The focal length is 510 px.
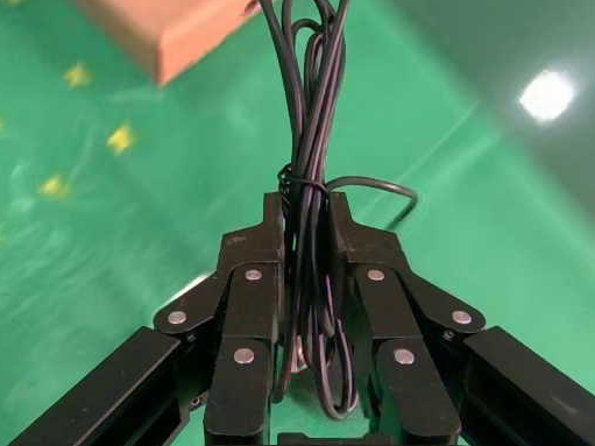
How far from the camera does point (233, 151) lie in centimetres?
35.0

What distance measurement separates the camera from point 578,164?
45.5 centimetres

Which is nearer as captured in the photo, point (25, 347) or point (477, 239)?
point (25, 347)

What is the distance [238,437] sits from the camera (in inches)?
2.93

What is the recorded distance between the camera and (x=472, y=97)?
1.421 ft

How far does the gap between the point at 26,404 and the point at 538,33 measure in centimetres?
52.2

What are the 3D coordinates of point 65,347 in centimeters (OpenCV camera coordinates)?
(-13.4, 7.2, 28.8)

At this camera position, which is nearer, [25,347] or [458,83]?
[25,347]

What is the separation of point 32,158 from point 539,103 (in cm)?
41.6

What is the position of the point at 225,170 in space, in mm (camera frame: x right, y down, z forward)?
(-49, -36, 344)

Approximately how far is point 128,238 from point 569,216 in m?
0.35

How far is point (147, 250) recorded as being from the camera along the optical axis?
1.033ft

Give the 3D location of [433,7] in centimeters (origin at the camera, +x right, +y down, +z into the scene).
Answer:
(12.2, -19.3, 45.4)

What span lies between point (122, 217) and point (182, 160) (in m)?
0.06

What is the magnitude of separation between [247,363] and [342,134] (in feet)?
0.99

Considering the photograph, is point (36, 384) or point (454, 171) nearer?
point (36, 384)

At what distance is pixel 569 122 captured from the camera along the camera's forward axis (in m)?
0.47

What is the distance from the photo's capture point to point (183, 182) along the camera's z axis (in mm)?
333

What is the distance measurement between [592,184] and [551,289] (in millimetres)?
122

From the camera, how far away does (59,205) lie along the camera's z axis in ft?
1.00

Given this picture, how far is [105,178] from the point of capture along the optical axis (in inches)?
12.55
